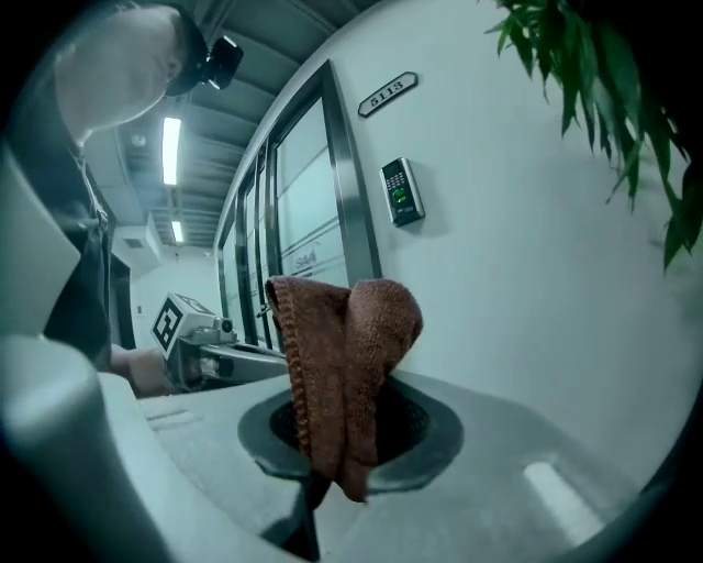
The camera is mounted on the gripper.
**Checking: how far is the point at (410,186) from my camera right now? I need it in cm.**
39.9 cm

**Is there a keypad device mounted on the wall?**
Yes, beside the door

**From the camera, how far is the folded brown cloth located at (343,368)? I need it in cm.**
6.9 cm

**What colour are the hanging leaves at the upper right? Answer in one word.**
Green

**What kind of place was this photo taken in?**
An indoor office corridor

